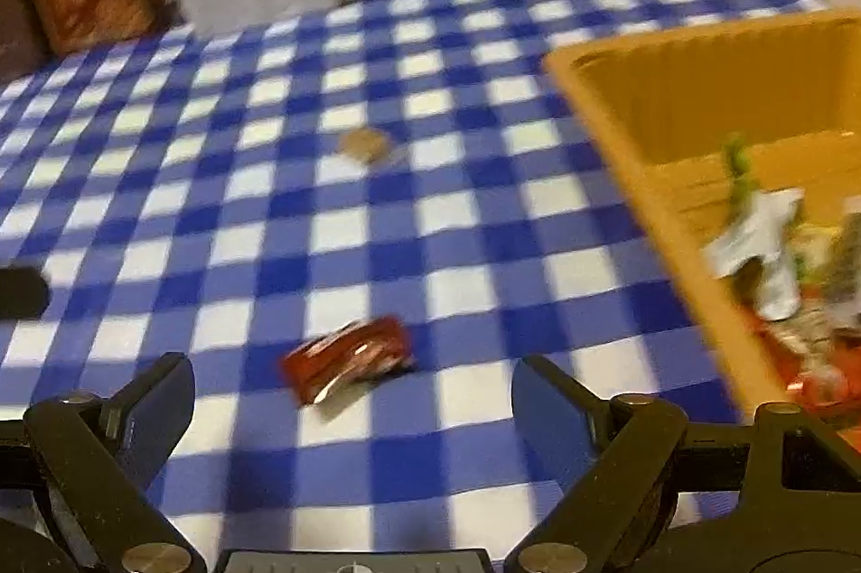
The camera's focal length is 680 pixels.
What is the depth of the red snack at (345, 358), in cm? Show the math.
True span ≈ 5.3 cm
Opposite edges: (288, 382), (407, 334)
Span in pixels = √((407 − 288)² + (382 − 334)²) = 128 px
Distance = focal length × true span ÷ span in pixels = 680 × 5.3 ÷ 128 = 28.2 cm
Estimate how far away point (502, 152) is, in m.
0.375
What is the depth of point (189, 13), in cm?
58.5
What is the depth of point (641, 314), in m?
0.264
